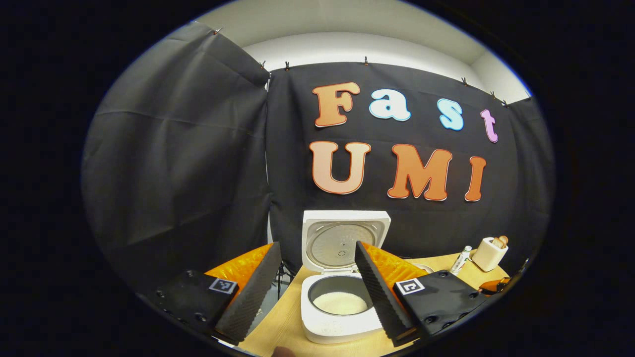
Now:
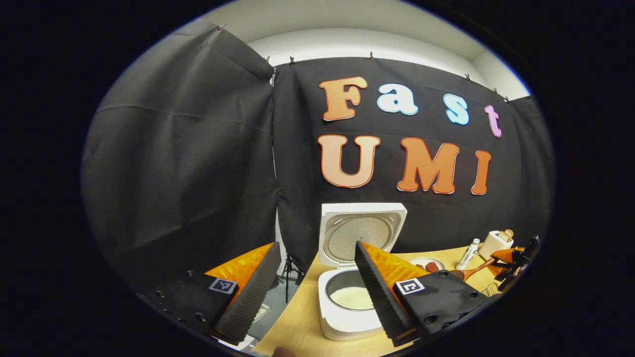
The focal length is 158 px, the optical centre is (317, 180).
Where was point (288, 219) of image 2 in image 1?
[280, 224]
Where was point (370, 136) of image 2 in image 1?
[361, 142]
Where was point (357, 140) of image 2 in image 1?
[348, 146]
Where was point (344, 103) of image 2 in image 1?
[336, 109]
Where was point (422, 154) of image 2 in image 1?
[413, 161]
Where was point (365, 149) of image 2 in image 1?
[356, 156]
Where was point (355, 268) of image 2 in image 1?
[341, 273]
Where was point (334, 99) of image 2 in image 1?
[326, 105]
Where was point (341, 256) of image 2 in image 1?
[325, 262]
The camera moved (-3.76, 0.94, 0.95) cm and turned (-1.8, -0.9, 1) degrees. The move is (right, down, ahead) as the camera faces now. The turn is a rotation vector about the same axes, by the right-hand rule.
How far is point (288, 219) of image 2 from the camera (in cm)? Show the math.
In image 1: (280, 224)
Lens distortion: too large to triangulate
Depth by eye ≈ 101.0 cm
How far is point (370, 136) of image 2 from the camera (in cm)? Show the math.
In image 1: (361, 142)
Lens distortion: too large to triangulate
Depth by eye ≈ 75.6 cm
